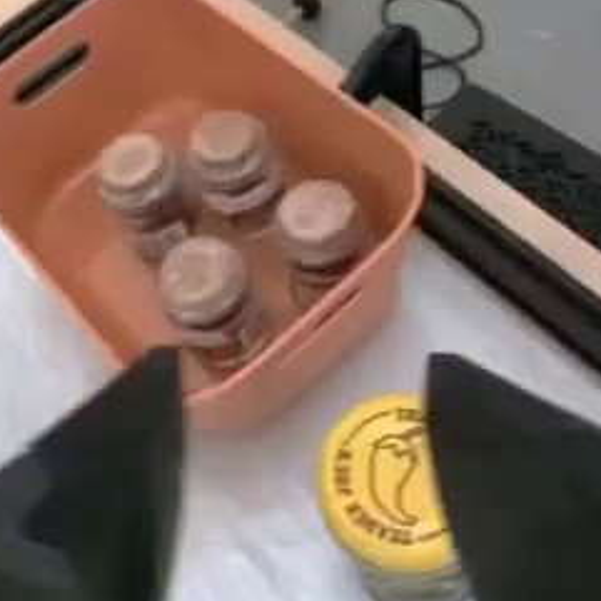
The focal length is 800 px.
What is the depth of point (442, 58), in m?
1.550
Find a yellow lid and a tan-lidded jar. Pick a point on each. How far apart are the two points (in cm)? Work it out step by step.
Yellow lid: pixel (380, 497), depth: about 21.6 cm
Tan-lidded jar: pixel (203, 278), depth: about 32.4 cm
Difference in the image plane: about 7.5 cm
Depth difference = 32.4 - 21.6 = 10.8 cm
Total distance = sqrt(difference in the image plane^2 + depth difference^2) = sqrt(7.5^2 + 10.8^2) = 13.1 cm
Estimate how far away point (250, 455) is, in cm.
34.4
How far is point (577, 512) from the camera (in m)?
0.069
